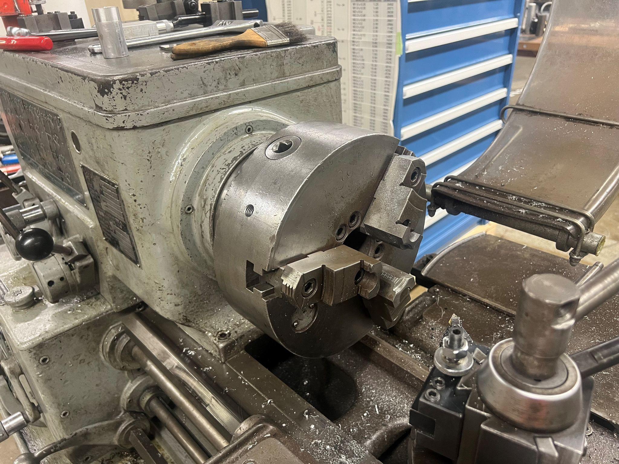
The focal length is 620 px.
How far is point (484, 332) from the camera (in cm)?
111.1
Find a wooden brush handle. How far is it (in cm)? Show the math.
Location: (218, 45)
Opposite edges: (172, 53), (264, 39)
Size in the image = √((264 - 172)² + (53 - 39)²) = 93 px
True size ≈ 13.8 cm
Depth = focal length · true size / size in the image = 620 · 13.8 / 93 = 92.0 cm
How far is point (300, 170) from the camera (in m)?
0.774
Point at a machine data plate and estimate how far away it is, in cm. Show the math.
Location: (110, 212)
Opposite edges: (89, 168), (136, 263)
Size in the image = √((136 - 89)² + (263 - 168)²) = 106 px
True size ≈ 16.5 cm
Depth = focal length · true size / size in the image = 620 · 16.5 / 106 = 96.5 cm
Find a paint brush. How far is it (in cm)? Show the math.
Location: (242, 40)
Opposite edges: (172, 53), (304, 34)
Size in the image = √((304 - 172)² + (53 - 34)²) = 133 px
True size ≈ 20.7 cm
Depth = focal length · true size / size in the image = 620 · 20.7 / 133 = 96.5 cm
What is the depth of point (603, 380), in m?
0.978
